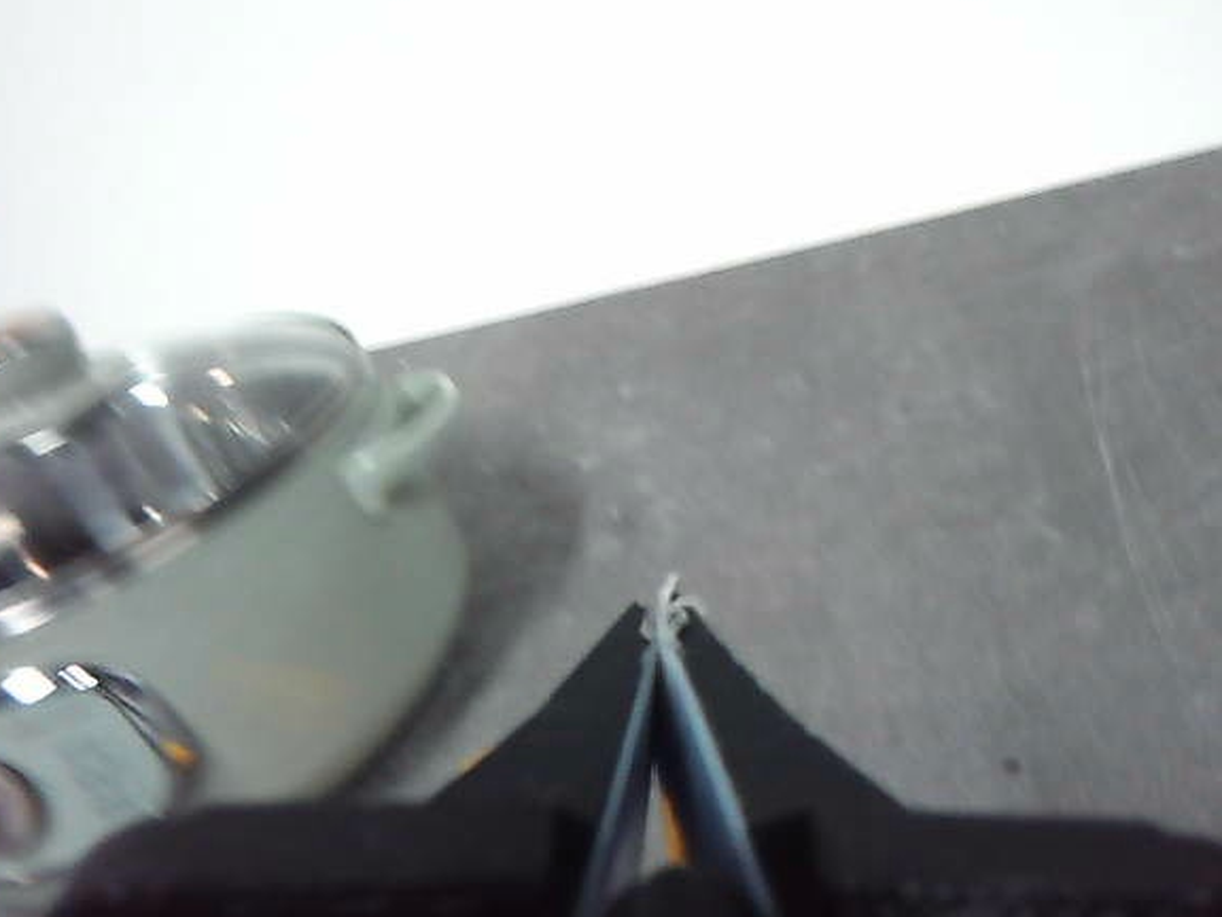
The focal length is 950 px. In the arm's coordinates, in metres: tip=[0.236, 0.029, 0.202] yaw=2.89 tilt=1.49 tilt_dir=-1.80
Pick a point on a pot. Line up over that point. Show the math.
Pot: pixel (230, 593)
Spot straight below the gripper: below the image
Gap right in the image ≈ -0.166 m
Gap up in the image ≈ 0.155 m
Image right, in the arm's axes = (cos(yaw), sin(yaw)) = (cos(2.89), sin(2.89)) = (-0.969, 0.249)
Image up, in the arm's axes = (-sin(yaw), cos(yaw)) = (-0.249, -0.969)
Move = gap right × image right + gap up × image up = -0.166 × (-0.969, 0.249) + 0.155 × (-0.249, -0.969) = (0.122, -0.192) m
Target = tip + move = (0.236, 0.029) + (0.122, -0.192) = (0.358, -0.163) m
Distance to move = √(0.122² + (-0.192)²) = 0.227 m
Lined up already (within 0.02 m)? 0.227 ≥ 0.02, so no
